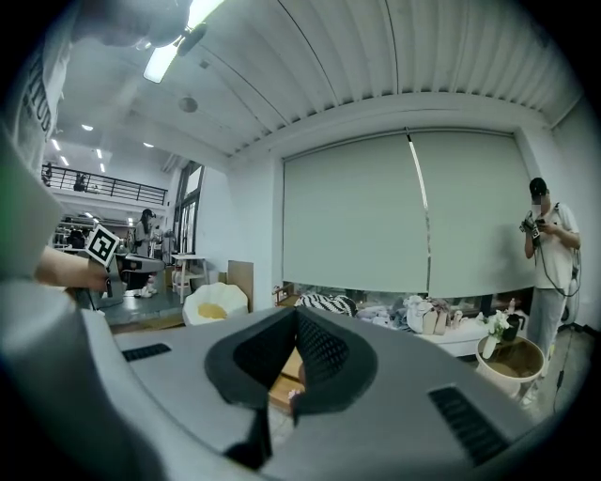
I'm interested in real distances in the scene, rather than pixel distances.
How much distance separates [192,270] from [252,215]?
1880 millimetres

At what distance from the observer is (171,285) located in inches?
94.01

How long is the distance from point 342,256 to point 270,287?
0.99 metres

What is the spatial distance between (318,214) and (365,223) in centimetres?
56.2

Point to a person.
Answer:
[545,255]

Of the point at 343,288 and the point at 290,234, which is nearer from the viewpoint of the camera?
the point at 343,288

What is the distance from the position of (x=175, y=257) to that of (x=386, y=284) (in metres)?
2.98

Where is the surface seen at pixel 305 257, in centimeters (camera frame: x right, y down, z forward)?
(7.9, 25.1, 177.8)

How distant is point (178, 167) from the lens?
4.76 m

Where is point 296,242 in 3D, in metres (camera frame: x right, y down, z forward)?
(-0.041, 0.063, 1.859)

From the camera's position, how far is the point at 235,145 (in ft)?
6.60

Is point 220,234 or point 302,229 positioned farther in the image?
point 220,234

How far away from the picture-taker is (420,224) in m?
1.16

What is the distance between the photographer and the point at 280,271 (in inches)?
75.17

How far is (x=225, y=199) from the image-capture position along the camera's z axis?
2.41m

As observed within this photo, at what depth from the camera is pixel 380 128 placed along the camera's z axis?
128.2 centimetres

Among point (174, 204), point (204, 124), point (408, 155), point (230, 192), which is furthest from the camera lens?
point (174, 204)

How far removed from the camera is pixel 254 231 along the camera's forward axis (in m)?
1.97
